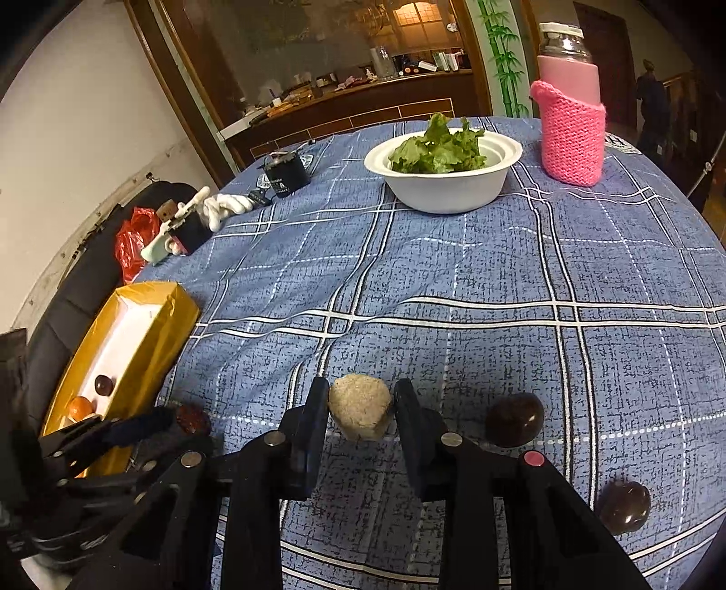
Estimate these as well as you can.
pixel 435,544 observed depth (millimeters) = 88
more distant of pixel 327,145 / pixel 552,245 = pixel 327,145
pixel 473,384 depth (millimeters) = 133
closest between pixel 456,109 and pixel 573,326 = pixel 573,326
